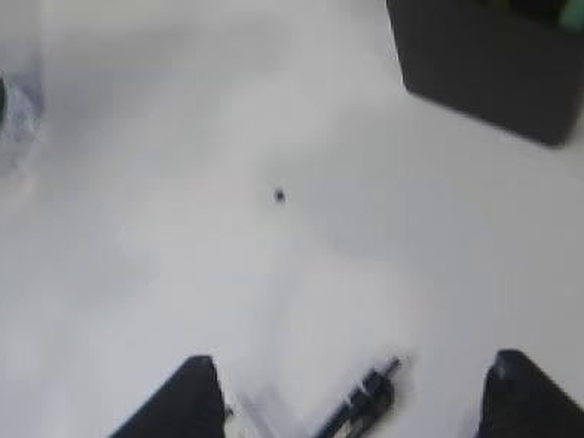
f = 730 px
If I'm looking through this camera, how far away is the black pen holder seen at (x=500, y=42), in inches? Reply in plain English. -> Approximately 8.8 in.
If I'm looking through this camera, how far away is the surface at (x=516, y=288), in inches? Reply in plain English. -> Approximately 11.1 in.
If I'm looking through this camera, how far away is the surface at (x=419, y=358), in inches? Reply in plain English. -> Approximately 11.2 in.
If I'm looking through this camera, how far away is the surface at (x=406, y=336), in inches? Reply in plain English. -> Approximately 11.4 in.
